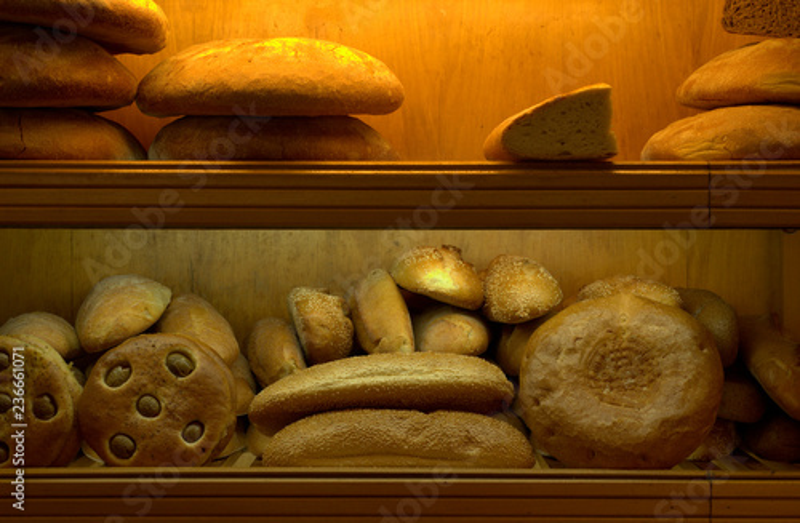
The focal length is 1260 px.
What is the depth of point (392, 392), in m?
1.57
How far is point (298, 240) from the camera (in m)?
1.95
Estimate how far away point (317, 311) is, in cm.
176.3
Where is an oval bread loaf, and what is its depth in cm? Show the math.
Pixel: (384, 387)
Opposite edges: (253, 400), (506, 378)
Span in pixels = sqrt((506 - 253)**2 + (400 - 378)**2) = 254 px
Physical span ~ 32.0 cm
Depth = focal length * physical span / span in pixels = 1260 * 32.0 / 254 = 158.7 cm
